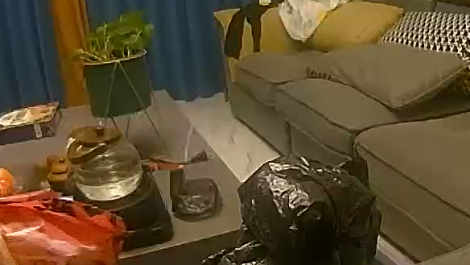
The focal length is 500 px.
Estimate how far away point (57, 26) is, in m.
2.919
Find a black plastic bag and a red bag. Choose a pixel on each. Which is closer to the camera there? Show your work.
Black plastic bag: pixel (310, 213), depth ≈ 10.2 cm
Red bag: pixel (37, 257), depth ≈ 13.6 cm
Compare the depths: 10.2 < 13.6
Closer: black plastic bag
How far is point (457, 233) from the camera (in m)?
1.082
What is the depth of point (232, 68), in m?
2.653
